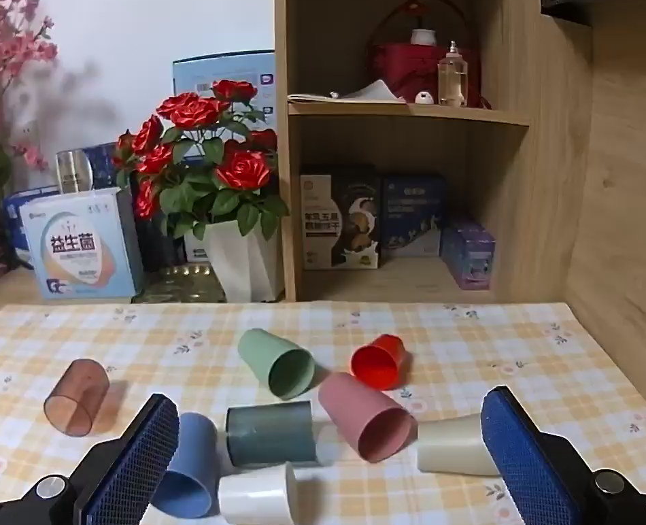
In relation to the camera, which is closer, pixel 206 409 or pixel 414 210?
pixel 206 409

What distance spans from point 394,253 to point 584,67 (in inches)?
24.32

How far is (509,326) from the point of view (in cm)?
67.8

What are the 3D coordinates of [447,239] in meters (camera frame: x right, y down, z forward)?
(0.291, -0.055, 0.956)

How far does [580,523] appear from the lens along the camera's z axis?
0.188ft

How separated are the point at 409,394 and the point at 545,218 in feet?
1.389

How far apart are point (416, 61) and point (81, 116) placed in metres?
0.880

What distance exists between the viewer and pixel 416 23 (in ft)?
2.640

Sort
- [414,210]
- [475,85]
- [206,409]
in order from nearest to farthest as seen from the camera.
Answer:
[206,409] → [475,85] → [414,210]

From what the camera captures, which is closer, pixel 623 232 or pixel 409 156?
pixel 623 232

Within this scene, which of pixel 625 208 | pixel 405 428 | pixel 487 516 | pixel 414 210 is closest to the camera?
pixel 487 516

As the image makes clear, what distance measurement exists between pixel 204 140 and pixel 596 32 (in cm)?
69.6

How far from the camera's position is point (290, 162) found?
67.4 centimetres

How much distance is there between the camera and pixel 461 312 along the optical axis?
729 millimetres

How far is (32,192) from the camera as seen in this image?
986 millimetres

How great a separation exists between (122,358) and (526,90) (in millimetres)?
811

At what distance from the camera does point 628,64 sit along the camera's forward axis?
47.6 cm

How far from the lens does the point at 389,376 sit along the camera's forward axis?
54.4 centimetres

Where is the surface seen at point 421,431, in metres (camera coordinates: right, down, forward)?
(0.101, 0.172, 0.399)

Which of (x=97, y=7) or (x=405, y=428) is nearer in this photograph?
(x=405, y=428)

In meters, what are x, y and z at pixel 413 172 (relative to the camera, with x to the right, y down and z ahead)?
(0.218, -0.220, 0.993)

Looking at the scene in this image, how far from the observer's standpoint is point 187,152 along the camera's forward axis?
1.970 feet

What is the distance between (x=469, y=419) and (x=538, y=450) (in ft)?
1.170
